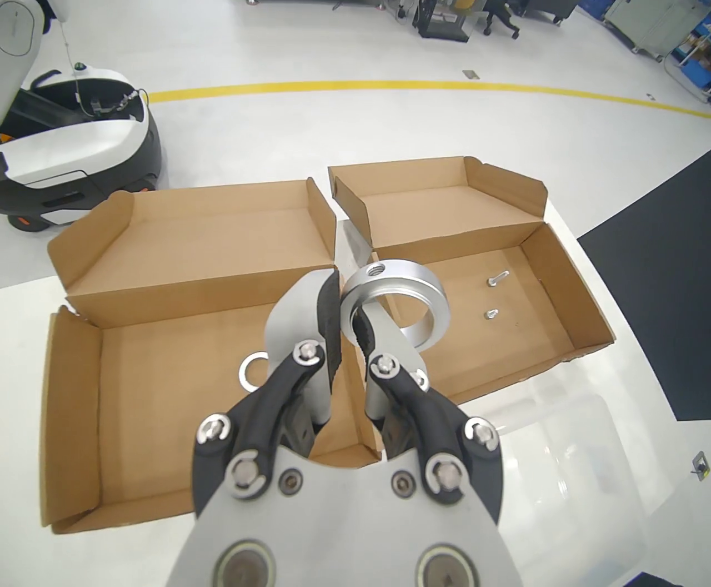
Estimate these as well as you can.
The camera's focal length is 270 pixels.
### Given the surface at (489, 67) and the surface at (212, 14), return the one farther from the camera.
the surface at (489, 67)

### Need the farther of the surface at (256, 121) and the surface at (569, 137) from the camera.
the surface at (569, 137)

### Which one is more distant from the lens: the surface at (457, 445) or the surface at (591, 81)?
the surface at (591, 81)

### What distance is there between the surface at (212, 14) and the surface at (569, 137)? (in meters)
roughly 2.91 m

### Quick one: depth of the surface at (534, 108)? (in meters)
roughly 2.05 m

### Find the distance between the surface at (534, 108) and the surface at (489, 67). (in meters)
roughly 0.55 m

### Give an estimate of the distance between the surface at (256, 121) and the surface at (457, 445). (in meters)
roughly 1.82 m

